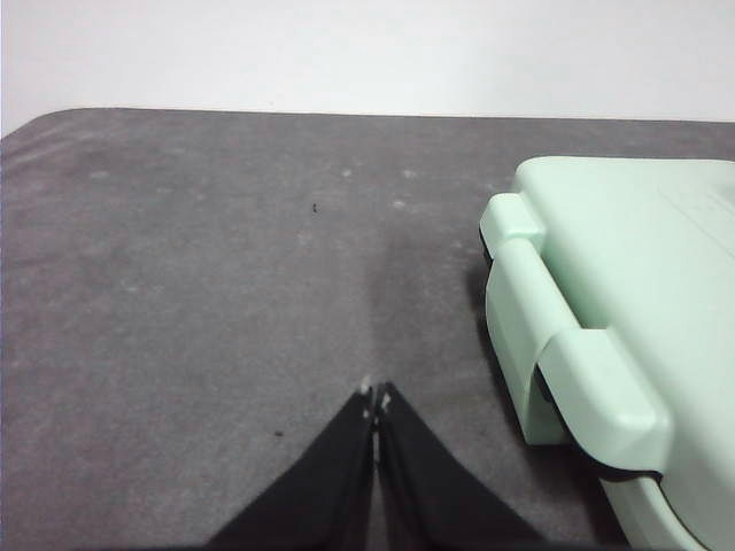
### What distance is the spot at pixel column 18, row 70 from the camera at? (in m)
0.627 m

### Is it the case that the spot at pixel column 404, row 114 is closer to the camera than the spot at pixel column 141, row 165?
No

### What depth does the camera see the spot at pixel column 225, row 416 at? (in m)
0.265 m

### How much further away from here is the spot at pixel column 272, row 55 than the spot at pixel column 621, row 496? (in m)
0.442 m

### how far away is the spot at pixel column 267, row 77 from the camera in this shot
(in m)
0.647 m

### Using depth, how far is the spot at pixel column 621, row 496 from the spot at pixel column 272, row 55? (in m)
0.602 m

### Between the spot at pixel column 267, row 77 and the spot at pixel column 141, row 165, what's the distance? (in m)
0.210 m

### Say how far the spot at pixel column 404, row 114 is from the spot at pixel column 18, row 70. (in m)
0.472 m

